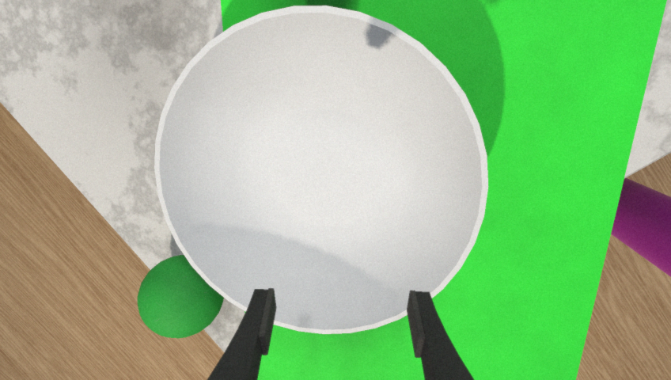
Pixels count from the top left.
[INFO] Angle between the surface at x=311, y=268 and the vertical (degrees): 47 deg
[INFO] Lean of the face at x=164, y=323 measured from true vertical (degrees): 81 deg
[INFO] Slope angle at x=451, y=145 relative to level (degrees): 56 deg
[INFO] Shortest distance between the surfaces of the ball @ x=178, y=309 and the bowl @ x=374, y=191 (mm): 19 mm
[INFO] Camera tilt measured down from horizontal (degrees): 71 deg
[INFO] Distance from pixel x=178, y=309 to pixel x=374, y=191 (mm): 147 mm
